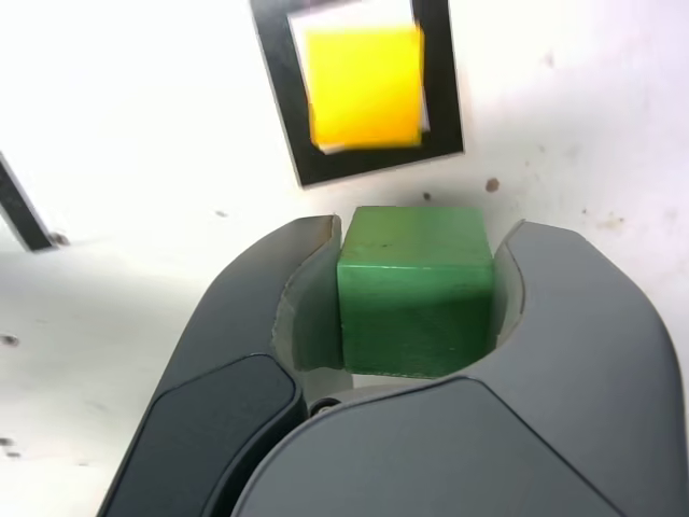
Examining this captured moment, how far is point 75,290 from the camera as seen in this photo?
0.944 feet

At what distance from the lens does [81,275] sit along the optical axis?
28.2cm

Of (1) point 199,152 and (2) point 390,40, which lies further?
(1) point 199,152

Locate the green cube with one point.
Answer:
(417, 288)

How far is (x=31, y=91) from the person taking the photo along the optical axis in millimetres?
230

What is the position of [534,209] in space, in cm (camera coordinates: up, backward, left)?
(3.0, -25.2, -11.7)

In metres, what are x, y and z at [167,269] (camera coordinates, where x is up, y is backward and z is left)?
(-0.007, -0.278, 0.115)

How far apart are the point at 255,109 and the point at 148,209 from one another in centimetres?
9.4

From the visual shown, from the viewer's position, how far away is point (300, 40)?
216 millimetres

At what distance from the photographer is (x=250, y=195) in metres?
0.254

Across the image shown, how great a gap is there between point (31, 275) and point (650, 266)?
16.12 inches

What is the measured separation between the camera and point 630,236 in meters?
0.258

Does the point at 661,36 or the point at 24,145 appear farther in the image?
the point at 24,145

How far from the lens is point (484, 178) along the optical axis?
245 millimetres

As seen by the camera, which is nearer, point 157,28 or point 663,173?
point 157,28

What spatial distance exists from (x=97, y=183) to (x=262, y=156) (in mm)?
103

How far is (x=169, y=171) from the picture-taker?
9.79 inches

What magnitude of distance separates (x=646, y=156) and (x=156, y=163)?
28.2cm
